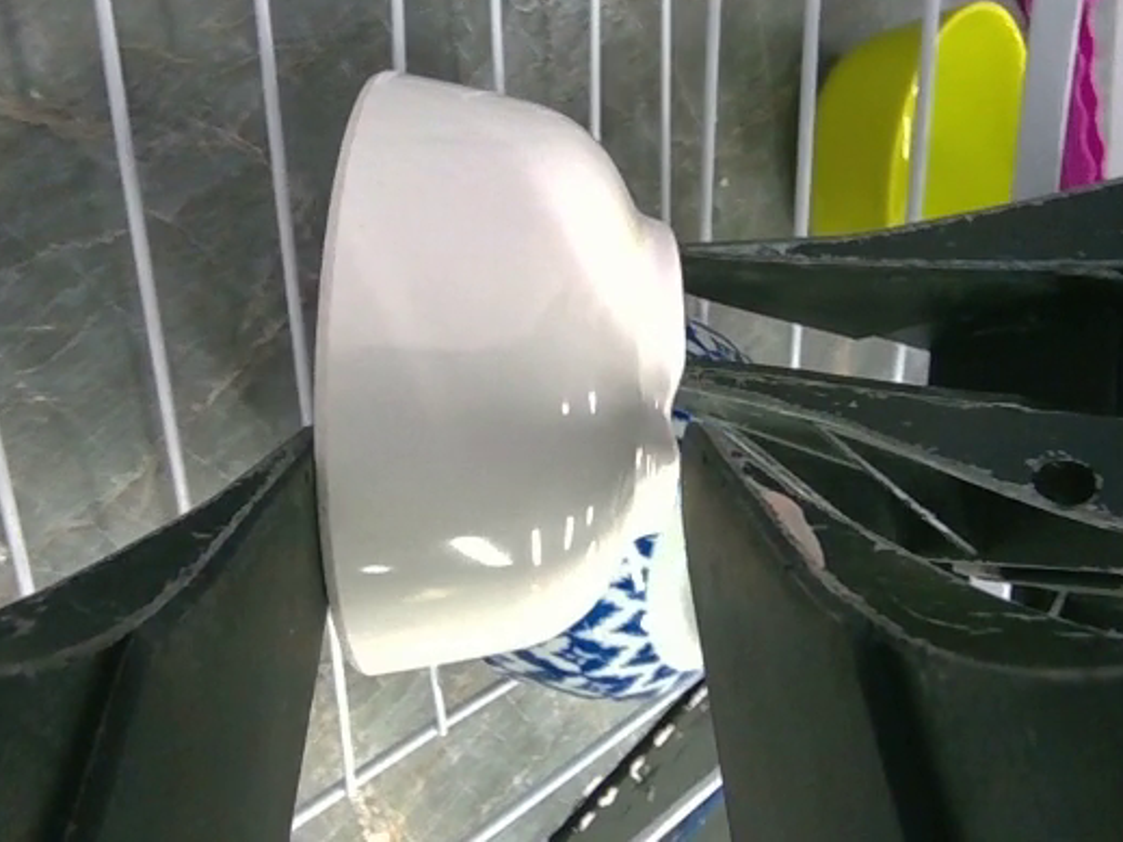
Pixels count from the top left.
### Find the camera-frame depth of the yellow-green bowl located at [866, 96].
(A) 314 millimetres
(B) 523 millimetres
A

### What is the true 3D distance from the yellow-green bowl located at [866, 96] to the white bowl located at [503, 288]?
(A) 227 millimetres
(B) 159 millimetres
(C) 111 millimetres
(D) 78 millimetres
A

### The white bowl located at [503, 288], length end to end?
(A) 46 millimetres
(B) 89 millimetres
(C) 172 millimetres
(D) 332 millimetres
B

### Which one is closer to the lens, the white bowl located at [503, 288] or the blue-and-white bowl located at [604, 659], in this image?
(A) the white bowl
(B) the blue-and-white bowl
A

